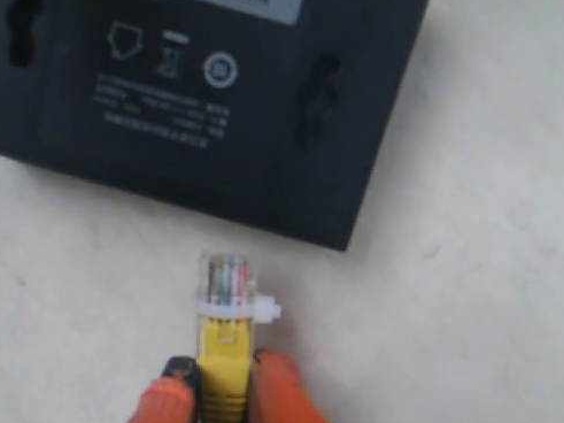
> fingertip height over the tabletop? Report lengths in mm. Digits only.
19
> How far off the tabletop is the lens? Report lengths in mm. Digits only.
130
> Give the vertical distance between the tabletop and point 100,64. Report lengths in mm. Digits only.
24
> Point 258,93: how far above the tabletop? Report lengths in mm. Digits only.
24
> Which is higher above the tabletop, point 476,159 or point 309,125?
point 309,125
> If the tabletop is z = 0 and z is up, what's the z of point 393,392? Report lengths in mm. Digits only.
0
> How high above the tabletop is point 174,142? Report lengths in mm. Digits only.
24
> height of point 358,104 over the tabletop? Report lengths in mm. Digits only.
23
